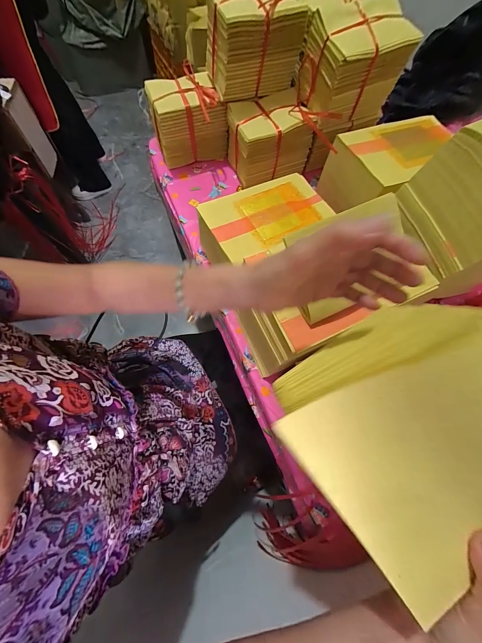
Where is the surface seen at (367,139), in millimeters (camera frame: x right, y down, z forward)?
(245, -359, 502)

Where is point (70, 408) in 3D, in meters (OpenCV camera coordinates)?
(-0.157, 0.078, 0.235)

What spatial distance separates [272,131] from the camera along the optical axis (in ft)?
1.705

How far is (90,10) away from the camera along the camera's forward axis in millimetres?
1463

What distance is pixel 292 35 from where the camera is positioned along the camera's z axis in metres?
0.472

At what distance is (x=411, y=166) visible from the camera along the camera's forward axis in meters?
0.475

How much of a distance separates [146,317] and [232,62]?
1080mm

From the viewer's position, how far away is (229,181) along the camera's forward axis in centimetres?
63.5

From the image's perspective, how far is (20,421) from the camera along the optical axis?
19.0 centimetres

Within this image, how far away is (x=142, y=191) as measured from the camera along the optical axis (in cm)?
153.8

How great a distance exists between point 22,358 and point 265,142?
55.7 cm

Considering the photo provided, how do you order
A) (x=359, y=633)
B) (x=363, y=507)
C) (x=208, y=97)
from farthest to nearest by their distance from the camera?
(x=208, y=97) > (x=359, y=633) > (x=363, y=507)

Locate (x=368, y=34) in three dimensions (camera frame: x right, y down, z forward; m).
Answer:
(0.219, -0.503, 0.435)

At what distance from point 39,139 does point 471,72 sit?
1637 millimetres

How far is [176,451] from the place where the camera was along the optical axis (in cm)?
45.7

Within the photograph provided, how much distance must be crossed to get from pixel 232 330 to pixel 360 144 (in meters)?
0.438

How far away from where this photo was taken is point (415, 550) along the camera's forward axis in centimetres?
17.7

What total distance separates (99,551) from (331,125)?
76.1cm

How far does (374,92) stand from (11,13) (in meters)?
1.292

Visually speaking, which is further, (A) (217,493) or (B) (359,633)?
(A) (217,493)

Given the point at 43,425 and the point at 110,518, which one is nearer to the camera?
the point at 43,425

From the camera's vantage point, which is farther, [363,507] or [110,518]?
[110,518]

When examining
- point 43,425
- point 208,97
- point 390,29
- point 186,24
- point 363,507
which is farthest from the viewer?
point 186,24
